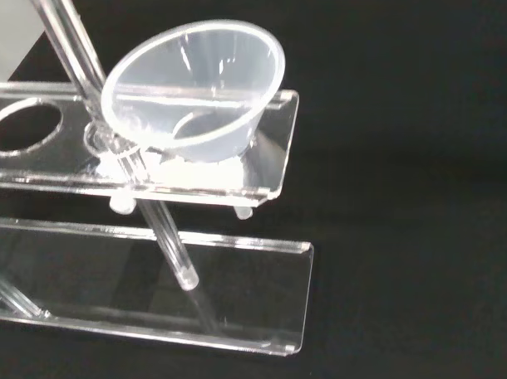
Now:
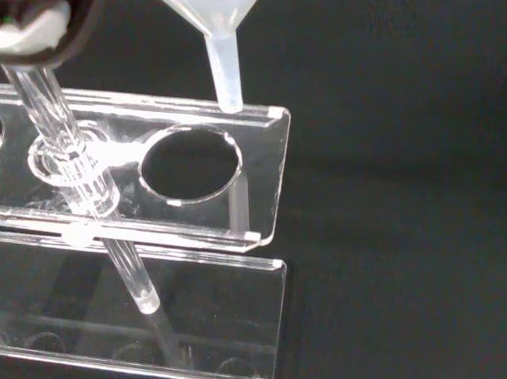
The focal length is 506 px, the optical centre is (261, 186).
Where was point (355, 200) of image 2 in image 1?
[379, 187]
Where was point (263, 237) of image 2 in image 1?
[271, 190]
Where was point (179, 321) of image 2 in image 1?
[217, 296]
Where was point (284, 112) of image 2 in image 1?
[293, 95]
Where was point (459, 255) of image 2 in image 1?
[480, 234]
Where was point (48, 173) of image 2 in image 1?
[97, 148]
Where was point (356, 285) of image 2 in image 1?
[380, 264]
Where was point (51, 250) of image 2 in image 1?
[106, 238]
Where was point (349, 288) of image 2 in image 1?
[373, 266]
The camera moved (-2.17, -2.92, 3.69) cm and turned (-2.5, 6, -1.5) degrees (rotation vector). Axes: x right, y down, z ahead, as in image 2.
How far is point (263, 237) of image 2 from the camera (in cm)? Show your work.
Match in image 1: (271, 190)
Lens distortion: small
With the camera's turn undone = (271, 190) rotated by (2.5, -6, 1.5) degrees = (218, 167)
Disparity in y = 167 - 237 = -70 px
Pixels from centre = 167 - 186 = -19 px
Depth = (focal length * move down - pixels from centre * move ahead) / disparity = (506 * (-2.92) - (-19) * 3.69) / (-70) = (-1477.52 - (-70.11)) / (-70) = -1407.41 / (-70) = 20.1 cm
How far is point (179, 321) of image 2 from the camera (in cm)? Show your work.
Match in image 1: (217, 296)
Lens distortion: small
With the camera's turn undone = (217, 296) rotated by (2.5, -6, 1.5) degrees = (161, 273)
Disparity in y = 273 - 321 = -48 px
Pixels from centre = 273 - 186 = 87 px
Depth = (focal length * move down - pixels from centre * move ahead) / disparity = (506 * (-2.92) - 87 * 3.69) / (-48) = (-1477.52 - 321.03) / (-48) = -1798.55 / (-48) = 37.5 cm
